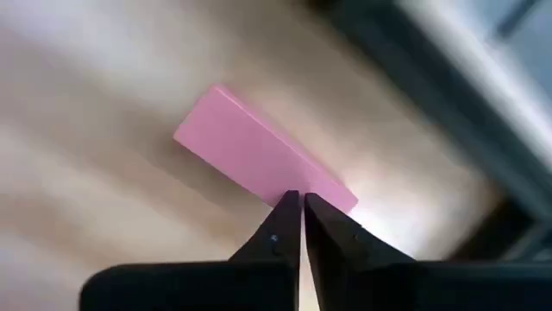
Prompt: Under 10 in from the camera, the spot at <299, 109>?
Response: yes

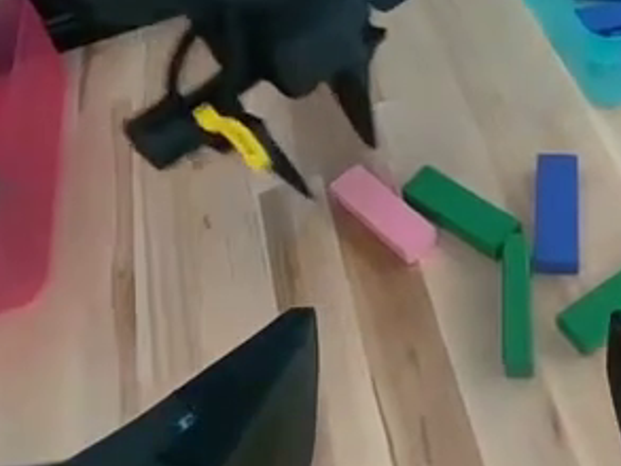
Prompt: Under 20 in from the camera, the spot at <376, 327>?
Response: yes

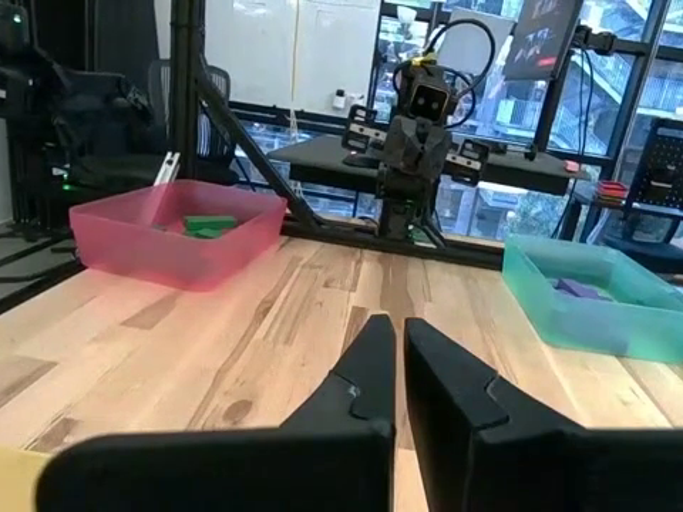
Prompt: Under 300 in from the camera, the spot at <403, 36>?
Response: yes

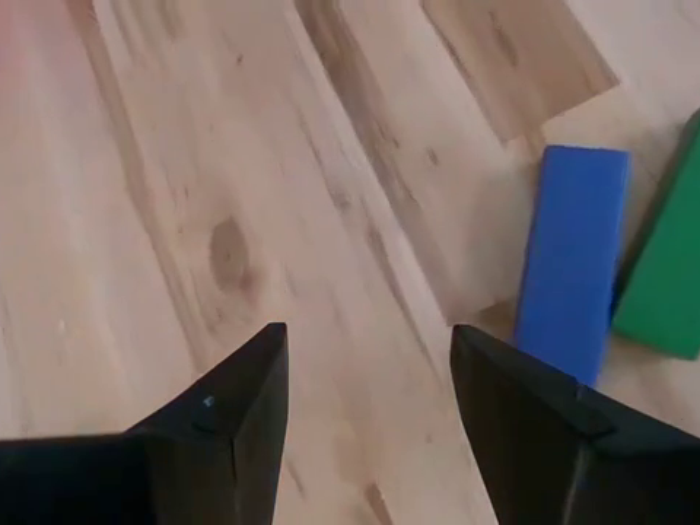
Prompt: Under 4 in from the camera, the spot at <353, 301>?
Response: no

